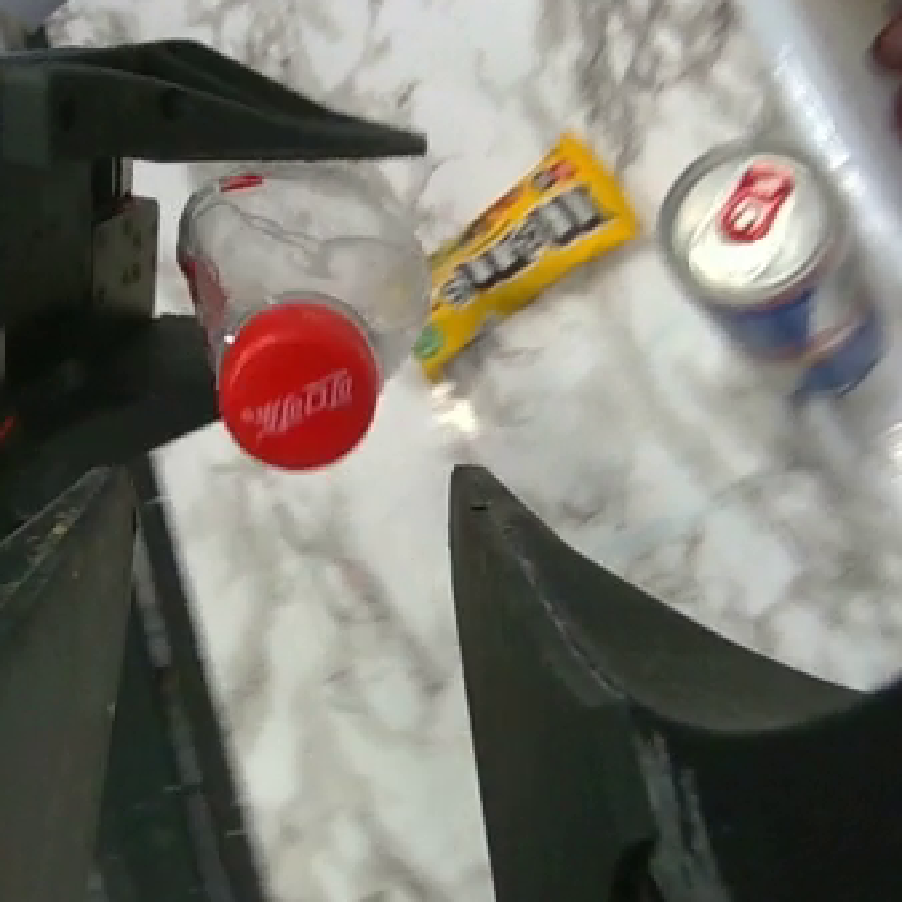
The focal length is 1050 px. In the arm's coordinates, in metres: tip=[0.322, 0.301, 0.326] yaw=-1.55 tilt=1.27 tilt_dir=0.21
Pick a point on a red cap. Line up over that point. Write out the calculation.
Red cap: pixel (300, 372)
Where the gripper would land: (751, 632)
Gap right in the image: about -0.017 m
Gap up in the image: about 0.028 m
Image right, in the arm's axes = (cos(yaw), sin(yaw)) = (cos(-1.55), sin(-1.55)) = (0.021, -1.000)
Image up, in the arm's axes = (-sin(yaw), cos(yaw)) = (1.000, 0.021)
Move = gap right * image right + gap up * image up = -0.017 * (0.021, -1.000) + 0.028 * (1.000, 0.021) = (0.028, 0.018) m
New position = tip + move = (0.322, 0.301) + (0.028, 0.018) = (0.350, 0.319) m
Length of the move = sqrt(0.028^2 + 0.018^2) = 0.033 m
Lined up before the move (within 0.02 m)? 0.033 >= 0.02, so no
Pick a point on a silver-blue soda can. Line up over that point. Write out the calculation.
Silver-blue soda can: pixel (756, 233)
Where the gripper would land: (751, 632)
Gap right in the image: about 0.042 m
Gap up in the image: about 0.102 m
Image right, in the arm's axes = (cos(yaw), sin(yaw)) = (cos(-1.55), sin(-1.55)) = (0.021, -1.000)
Image up, in the arm's axes = (-sin(yaw), cos(yaw)) = (1.000, 0.021)
Move = gap right * image right + gap up * image up = 0.042 * (0.021, -1.000) + 0.102 * (1.000, 0.021) = (0.103, -0.040) m
New position = tip + move = (0.322, 0.301) + (0.103, -0.040) = (0.425, 0.261) m
Length of the move = sqrt(0.103^2 + (-0.040)^2) = 0.110 m
Lined up before the move (within 0.02 m)? 0.110 >= 0.02, so no
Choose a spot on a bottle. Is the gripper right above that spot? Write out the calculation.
Bottle: pixel (305, 265)
Where the gripper would land: (751, 632)
Gap right in the image: about -0.034 m
Gap up in the image: about 0.064 m
Image right, in the arm's axes = (cos(yaw), sin(yaw)) = (cos(-1.55), sin(-1.55)) = (0.021, -1.000)
Image up, in the arm's axes = (-sin(yaw), cos(yaw)) = (1.000, 0.021)
Move = gap right * image right + gap up * image up = -0.034 * (0.021, -1.000) + 0.064 * (1.000, 0.021) = (0.063, 0.035) m
New position = tip + move = (0.322, 0.301) + (0.063, 0.035) = (0.385, 0.336) m
Length of the move = sqrt(0.063^2 + 0.035^2) = 0.072 m
Lined up (within 0.02 m)? 0.072 >= 0.02, so no
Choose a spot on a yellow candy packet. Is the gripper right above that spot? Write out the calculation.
Yellow candy packet: pixel (567, 214)
Where the gripper would land: (751, 632)
Gap right in the image: about -0.049 m
Gap up in the image: about 0.181 m
Image right, in the arm's axes = (cos(yaw), sin(yaw)) = (cos(-1.55), sin(-1.55)) = (0.021, -1.000)
Image up, in the arm's axes = (-sin(yaw), cos(yaw)) = (1.000, 0.021)
Move = gap right * image right + gap up * image up = -0.049 * (0.021, -1.000) + 0.181 * (1.000, 0.021) = (0.180, 0.053) m
New position = tip + move = (0.322, 0.301) + (0.180, 0.053) = (0.502, 0.354) m
Length of the move = sqrt(0.180^2 + 0.053^2) = 0.188 m
Lined up (within 0.02 m)? 0.188 >= 0.02, so no
